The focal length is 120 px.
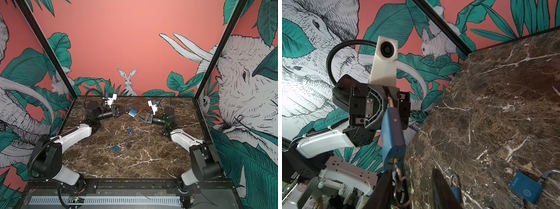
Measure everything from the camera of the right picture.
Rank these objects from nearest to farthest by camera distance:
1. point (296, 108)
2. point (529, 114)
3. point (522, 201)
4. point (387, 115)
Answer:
point (387, 115)
point (522, 201)
point (529, 114)
point (296, 108)

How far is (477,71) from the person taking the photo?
56.5 cm

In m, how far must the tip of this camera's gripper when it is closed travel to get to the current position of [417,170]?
0.49

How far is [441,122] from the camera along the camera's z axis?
577mm

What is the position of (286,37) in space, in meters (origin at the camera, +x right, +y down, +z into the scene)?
(-0.643, -0.299, 0.511)

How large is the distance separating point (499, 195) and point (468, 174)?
8.4 cm

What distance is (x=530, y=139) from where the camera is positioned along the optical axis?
10.81 inches

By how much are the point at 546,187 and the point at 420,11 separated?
2.579ft

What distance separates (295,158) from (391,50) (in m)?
0.41

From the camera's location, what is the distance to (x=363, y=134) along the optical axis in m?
0.27

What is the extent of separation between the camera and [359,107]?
0.592ft

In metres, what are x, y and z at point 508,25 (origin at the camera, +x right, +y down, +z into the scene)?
(0.327, -0.280, 0.483)

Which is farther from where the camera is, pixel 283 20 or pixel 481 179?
pixel 283 20

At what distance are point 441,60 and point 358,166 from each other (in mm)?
846

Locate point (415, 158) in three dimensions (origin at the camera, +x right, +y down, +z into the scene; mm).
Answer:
(-33, 258, 594)

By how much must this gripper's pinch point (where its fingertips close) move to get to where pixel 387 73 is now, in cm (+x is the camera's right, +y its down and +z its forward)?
(-4.9, -10.3, 11.0)

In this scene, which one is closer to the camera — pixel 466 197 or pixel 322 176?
pixel 466 197

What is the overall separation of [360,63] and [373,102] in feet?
1.85

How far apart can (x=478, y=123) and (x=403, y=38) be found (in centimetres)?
56.1

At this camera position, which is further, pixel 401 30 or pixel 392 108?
pixel 401 30

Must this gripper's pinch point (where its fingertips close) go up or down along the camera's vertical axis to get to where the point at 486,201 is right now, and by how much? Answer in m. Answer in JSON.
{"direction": "down", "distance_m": 0.151}

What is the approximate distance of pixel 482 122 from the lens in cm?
39.4

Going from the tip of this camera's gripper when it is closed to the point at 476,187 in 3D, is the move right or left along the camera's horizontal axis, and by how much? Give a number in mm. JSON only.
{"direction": "right", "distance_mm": 149}

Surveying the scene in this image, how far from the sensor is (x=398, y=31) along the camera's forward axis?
0.65 m

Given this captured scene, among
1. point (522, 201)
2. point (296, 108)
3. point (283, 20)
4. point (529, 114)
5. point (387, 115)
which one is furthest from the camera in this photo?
point (296, 108)

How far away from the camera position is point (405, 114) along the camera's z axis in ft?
0.69

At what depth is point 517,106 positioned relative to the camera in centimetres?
33.7
